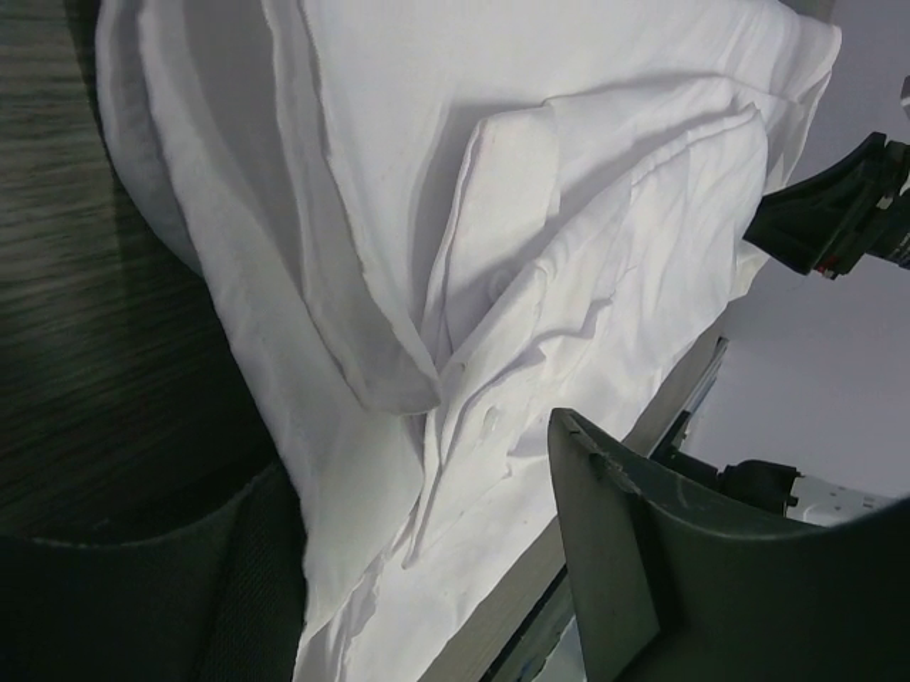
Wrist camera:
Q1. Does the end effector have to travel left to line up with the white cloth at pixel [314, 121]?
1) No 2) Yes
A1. 2)

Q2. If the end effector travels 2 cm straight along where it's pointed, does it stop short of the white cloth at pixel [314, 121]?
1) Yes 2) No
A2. 2)

